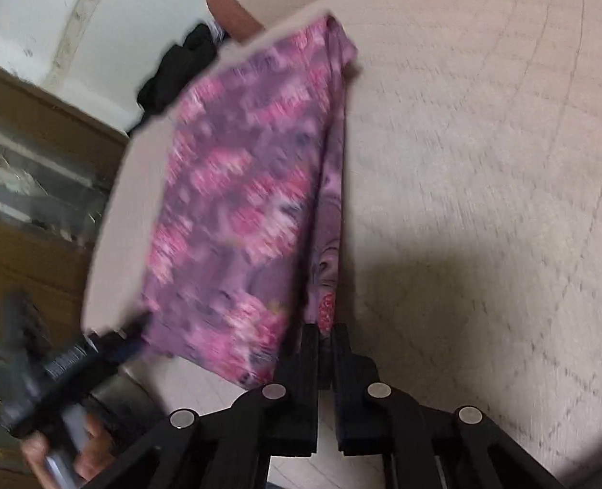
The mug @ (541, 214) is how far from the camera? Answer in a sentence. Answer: I don't see the mug anywhere in the frame.
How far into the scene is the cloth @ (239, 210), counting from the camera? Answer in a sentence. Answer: The camera is separated from the cloth @ (239, 210) by 18.6 cm.
